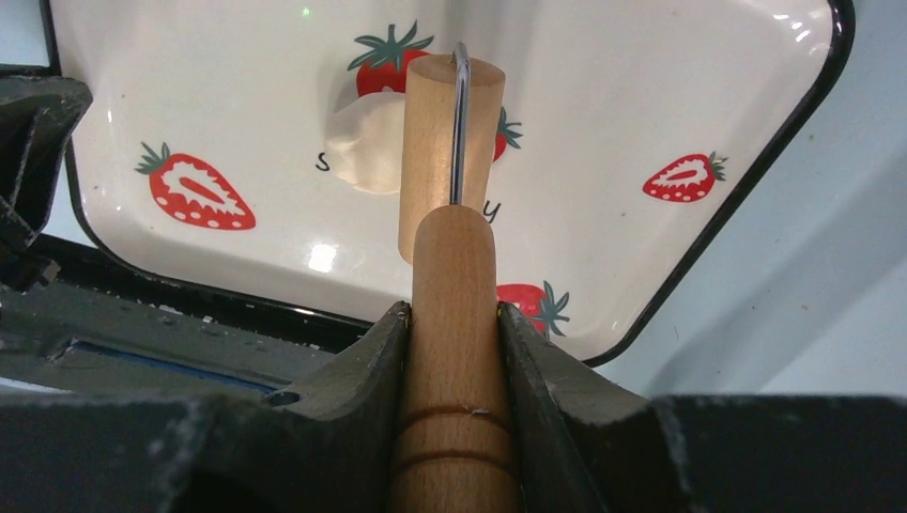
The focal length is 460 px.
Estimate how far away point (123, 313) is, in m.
0.318
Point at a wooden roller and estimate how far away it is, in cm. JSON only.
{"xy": [455, 454], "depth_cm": 9.5}
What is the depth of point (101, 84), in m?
0.227
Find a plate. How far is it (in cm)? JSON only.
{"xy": [662, 93], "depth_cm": 23.7}
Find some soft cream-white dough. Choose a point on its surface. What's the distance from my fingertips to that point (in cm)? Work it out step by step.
Where the fingertips would meet: at (455, 311), depth: about 14.9 cm
Soft cream-white dough: at (364, 133), depth: about 23.0 cm
Forward = object depth - fingertip depth = 23.0 - 14.9 = 8.1 cm
Right of the fingertips: about -4.6 cm
Down from the fingertips: about -8.0 cm
Total distance = sqrt(forward^2 + right^2 + down^2) = sqrt(8.1^2 + (-4.6)^2 + (-8.0)^2) = 12.3 cm
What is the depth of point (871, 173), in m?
0.267
